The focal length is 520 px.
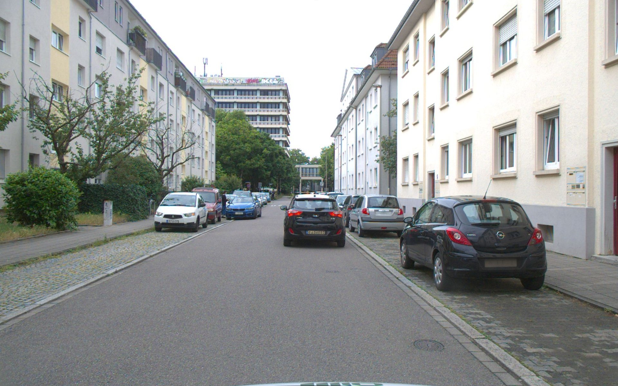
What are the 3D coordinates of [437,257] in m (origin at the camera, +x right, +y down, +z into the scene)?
(2.09, 1.09, 8.76)

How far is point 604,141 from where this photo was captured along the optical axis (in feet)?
35.0

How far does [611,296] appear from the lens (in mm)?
7519

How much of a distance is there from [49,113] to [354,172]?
116 ft

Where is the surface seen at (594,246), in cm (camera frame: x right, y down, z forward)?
(592, 114, 1094)

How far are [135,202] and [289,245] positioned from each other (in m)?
13.4

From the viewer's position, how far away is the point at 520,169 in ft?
48.2

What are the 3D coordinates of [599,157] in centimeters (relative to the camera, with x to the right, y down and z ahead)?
(599, -65, 1089)

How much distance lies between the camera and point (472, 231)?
801 centimetres

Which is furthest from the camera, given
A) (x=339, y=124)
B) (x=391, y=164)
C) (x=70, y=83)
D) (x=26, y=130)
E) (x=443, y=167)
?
(x=339, y=124)

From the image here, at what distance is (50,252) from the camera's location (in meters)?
13.1

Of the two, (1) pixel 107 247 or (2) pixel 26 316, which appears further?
(1) pixel 107 247

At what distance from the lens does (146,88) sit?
45.2m

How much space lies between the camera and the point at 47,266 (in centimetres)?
1137

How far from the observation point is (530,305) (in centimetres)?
734

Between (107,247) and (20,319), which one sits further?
(107,247)

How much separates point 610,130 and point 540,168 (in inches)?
113

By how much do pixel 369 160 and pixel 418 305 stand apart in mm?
38502

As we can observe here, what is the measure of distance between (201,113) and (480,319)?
68.8 meters

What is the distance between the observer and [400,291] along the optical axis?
827cm

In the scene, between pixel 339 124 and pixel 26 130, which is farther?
pixel 339 124

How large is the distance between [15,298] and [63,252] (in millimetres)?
5600

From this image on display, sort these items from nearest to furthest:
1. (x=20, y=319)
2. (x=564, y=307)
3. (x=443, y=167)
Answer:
(x=20, y=319)
(x=564, y=307)
(x=443, y=167)
